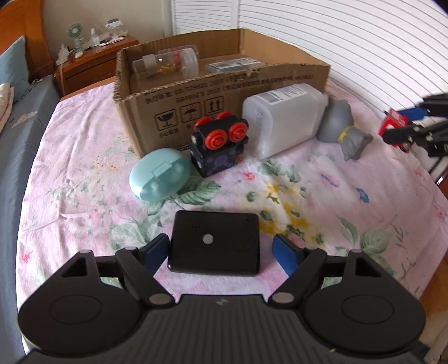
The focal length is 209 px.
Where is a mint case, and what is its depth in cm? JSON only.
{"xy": [160, 175], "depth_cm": 17.0}
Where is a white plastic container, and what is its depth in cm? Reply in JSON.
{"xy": [283, 118], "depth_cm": 17.2}
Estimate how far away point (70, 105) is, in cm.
29.7
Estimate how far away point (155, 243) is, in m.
0.124
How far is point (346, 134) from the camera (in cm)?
19.4
